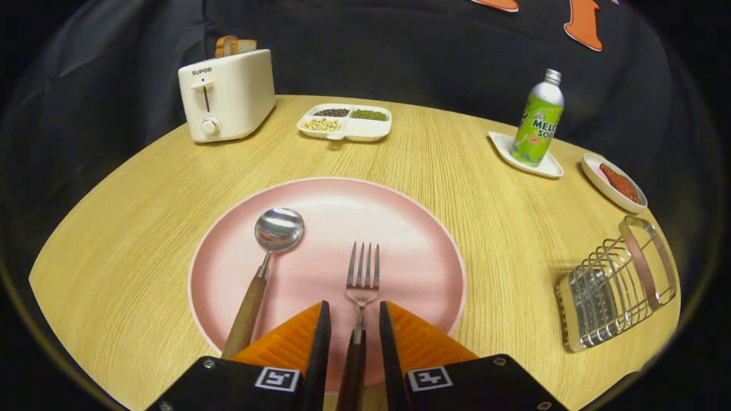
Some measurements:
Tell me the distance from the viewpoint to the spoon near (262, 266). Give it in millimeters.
It's 172 mm away.
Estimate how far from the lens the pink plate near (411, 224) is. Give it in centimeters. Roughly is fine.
Looks like 23 cm.
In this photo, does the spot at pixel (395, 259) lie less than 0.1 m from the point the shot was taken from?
No
